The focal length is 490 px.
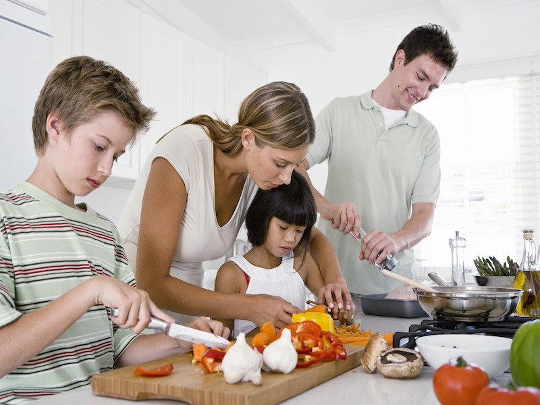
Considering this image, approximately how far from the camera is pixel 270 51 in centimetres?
470

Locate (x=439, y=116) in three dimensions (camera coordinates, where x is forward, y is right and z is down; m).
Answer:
(3.98, 1.38, -0.70)

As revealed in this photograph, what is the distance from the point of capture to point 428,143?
2371 millimetres

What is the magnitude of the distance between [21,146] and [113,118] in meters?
1.24

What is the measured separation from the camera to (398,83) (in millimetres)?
2270

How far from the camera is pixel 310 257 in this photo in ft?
6.57

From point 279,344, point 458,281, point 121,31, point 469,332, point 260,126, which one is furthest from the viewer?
point 121,31

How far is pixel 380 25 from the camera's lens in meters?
4.14

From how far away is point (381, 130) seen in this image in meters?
2.34

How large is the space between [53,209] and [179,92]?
8.62ft

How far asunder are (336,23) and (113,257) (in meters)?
3.74

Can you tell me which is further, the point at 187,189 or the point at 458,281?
the point at 458,281

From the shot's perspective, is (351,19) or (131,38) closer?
(131,38)

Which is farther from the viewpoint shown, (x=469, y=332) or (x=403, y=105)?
(x=403, y=105)

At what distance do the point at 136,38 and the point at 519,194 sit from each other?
2.98 meters

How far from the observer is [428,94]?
2324 mm

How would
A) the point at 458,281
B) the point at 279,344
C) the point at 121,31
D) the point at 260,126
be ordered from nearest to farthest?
the point at 279,344, the point at 260,126, the point at 458,281, the point at 121,31

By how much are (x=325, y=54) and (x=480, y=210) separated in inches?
76.5

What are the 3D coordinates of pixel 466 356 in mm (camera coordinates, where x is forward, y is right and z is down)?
(707, 285, 224)

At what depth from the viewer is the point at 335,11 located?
412cm

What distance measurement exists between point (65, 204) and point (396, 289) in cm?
112

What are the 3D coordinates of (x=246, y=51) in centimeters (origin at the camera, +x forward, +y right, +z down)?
(475, -23, -148)

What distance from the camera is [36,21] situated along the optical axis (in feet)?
6.89
